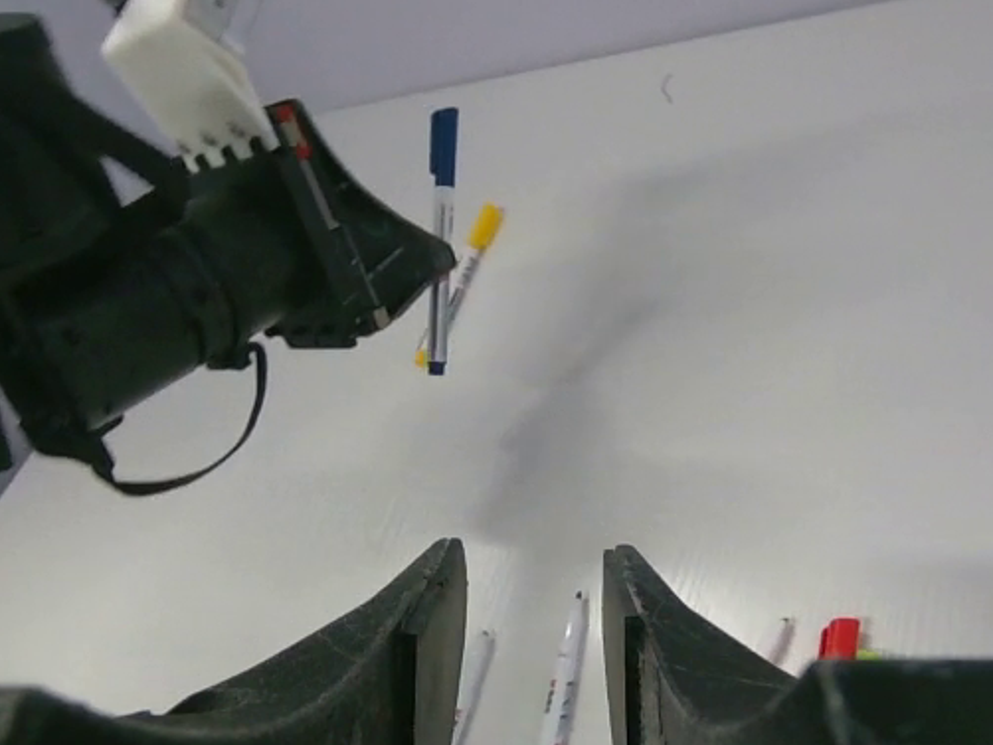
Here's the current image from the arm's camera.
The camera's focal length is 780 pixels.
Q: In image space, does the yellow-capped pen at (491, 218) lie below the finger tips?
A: no
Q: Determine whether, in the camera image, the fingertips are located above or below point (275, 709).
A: above
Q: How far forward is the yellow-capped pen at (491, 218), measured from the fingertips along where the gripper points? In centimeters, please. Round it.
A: 40
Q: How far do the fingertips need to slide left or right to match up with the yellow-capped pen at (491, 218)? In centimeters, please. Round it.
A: left: 5
